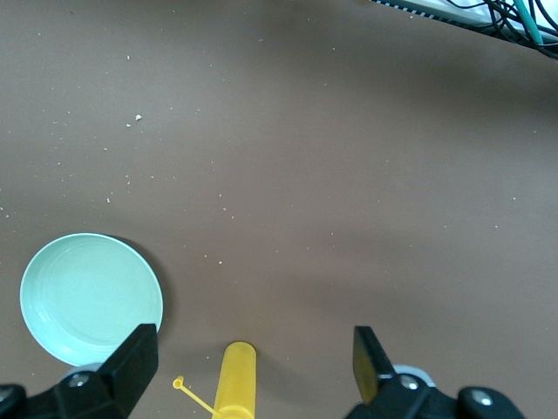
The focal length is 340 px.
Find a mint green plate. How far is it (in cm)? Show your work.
Position in the image: (90, 288)
Edge pixels: (30, 329), (145, 262)
Apparent size = √((145 − 30)² + (329 − 262)²) = 133 px
Actual size ≈ 18.9 cm
Depth = focal length × actual size ÷ apparent size = 340 × 18.9 ÷ 133 = 48.3 cm
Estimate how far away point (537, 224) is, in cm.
47.7
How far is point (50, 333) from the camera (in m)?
0.484
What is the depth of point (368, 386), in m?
0.123
